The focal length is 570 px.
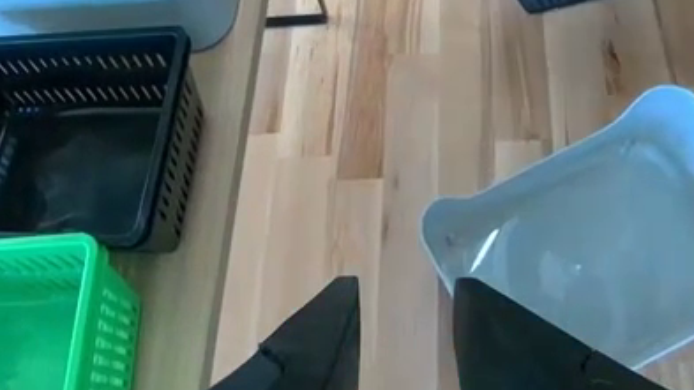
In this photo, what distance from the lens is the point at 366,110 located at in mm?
490

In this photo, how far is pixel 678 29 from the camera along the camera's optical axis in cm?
46.5

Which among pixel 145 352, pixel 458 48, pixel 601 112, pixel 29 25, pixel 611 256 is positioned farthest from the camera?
pixel 458 48

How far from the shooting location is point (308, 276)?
0.444 meters

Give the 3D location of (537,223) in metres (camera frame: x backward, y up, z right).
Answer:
(-0.423, -0.021, 0.143)

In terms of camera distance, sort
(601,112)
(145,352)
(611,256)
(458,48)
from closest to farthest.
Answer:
1. (145,352)
2. (611,256)
3. (601,112)
4. (458,48)

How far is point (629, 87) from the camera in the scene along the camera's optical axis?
45.3 cm

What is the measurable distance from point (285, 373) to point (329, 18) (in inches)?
19.81

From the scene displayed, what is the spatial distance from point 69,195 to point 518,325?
32.4 centimetres

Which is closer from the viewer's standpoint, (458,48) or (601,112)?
(601,112)

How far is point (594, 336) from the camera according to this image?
0.386 meters

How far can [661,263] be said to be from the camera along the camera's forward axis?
39.5cm

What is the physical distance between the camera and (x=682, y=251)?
0.396m

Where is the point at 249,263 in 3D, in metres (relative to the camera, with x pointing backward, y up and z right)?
(-0.457, -0.055, -0.077)

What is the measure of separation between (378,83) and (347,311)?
42.7cm

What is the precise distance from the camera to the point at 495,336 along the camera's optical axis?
8.1 cm

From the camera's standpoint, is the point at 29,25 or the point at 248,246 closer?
the point at 29,25

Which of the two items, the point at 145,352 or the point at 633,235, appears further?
the point at 633,235

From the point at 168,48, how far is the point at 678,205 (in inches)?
14.28

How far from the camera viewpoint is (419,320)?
0.415 metres

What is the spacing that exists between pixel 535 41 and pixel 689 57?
4.79 inches

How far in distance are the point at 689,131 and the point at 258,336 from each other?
1.097 feet

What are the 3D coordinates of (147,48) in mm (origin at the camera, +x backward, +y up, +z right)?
(-318, 80, -109)
